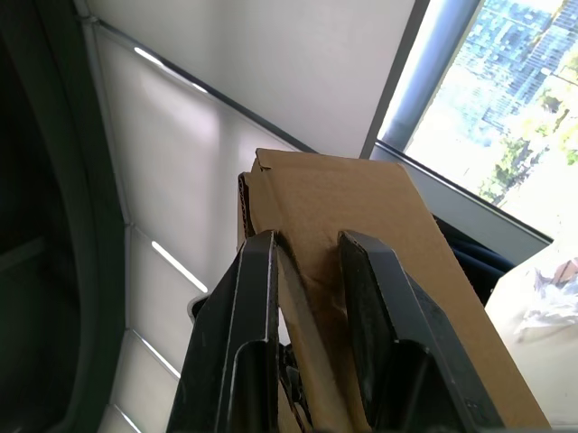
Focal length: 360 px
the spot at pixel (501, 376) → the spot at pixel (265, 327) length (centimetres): 8.0
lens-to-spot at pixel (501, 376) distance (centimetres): 10.1
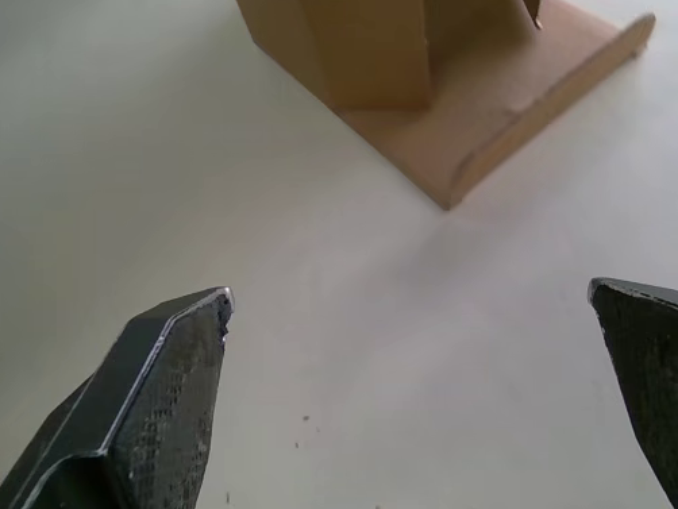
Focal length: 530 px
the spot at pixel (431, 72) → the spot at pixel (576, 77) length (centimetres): 5.5
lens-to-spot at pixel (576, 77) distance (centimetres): 17.6
